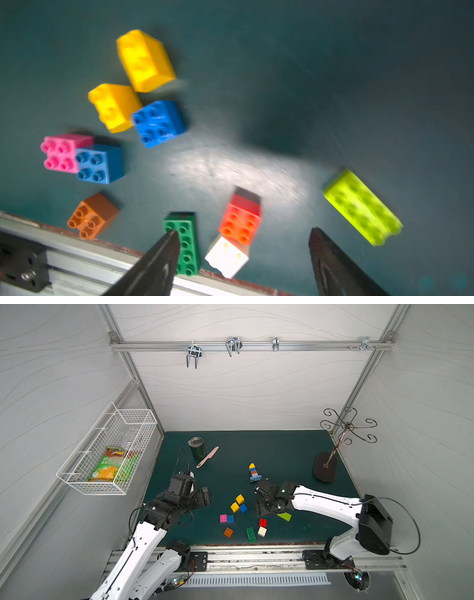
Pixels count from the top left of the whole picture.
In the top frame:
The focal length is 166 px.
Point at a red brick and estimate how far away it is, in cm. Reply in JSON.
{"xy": [241, 221], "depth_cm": 15.8}
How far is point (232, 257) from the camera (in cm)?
16.8
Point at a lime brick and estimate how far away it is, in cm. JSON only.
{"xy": [362, 207], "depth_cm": 14.9}
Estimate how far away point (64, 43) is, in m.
0.163
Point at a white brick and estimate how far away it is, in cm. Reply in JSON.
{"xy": [227, 257], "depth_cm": 16.9}
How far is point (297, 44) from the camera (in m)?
0.138
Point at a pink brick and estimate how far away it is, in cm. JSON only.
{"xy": [60, 152], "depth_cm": 16.5}
